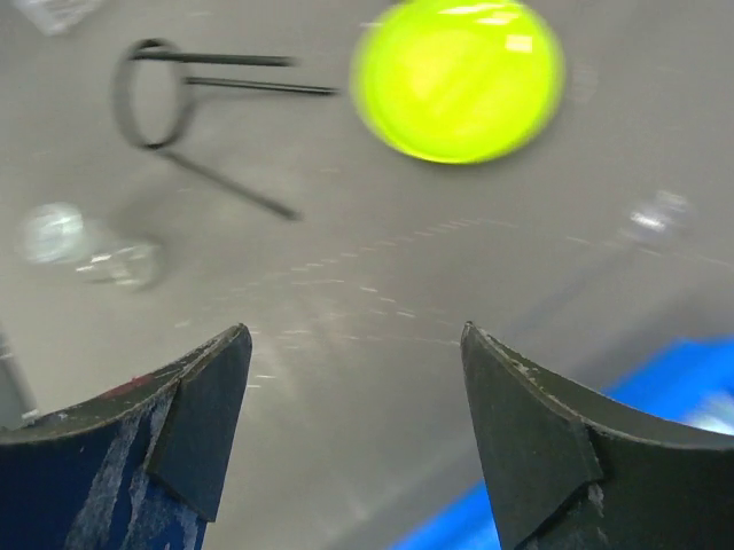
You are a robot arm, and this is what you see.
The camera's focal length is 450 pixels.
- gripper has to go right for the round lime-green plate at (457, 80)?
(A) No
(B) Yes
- B
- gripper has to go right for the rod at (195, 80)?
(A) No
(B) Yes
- A
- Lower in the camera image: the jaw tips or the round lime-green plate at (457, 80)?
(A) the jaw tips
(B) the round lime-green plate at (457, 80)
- A
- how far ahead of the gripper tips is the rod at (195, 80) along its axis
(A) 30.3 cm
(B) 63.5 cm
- A
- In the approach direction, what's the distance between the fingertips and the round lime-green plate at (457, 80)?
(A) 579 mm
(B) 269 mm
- B
